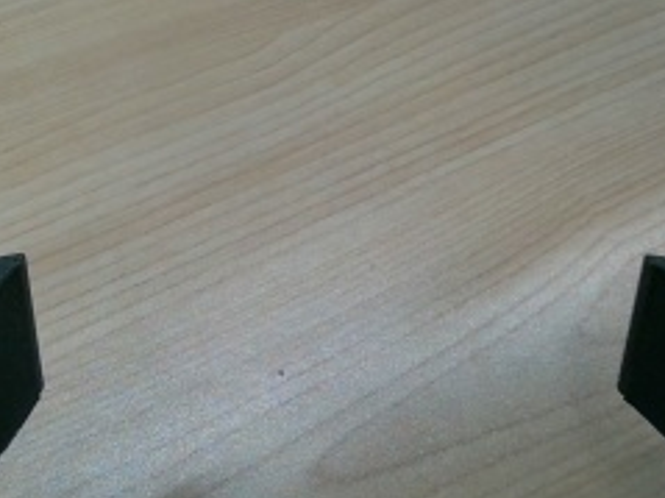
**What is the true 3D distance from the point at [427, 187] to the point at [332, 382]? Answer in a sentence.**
The distance from the point at [427, 187] to the point at [332, 382] is 8.4 cm.

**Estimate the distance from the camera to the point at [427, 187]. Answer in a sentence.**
From where the picture was taken, the point at [427, 187] is about 22.4 cm away.

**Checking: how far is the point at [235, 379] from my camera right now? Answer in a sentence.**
The photo places the point at [235, 379] at a depth of 17.9 cm.

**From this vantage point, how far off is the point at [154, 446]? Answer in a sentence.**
Seen from the camera, the point at [154, 446] lies at a depth of 16.7 cm.

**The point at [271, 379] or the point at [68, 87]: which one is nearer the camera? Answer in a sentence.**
Measured from the camera, the closer of the point at [271, 379] and the point at [68, 87] is the point at [271, 379].

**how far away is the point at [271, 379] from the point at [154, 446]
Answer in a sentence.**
The point at [271, 379] lies at a distance from the point at [154, 446] of about 3.8 cm.

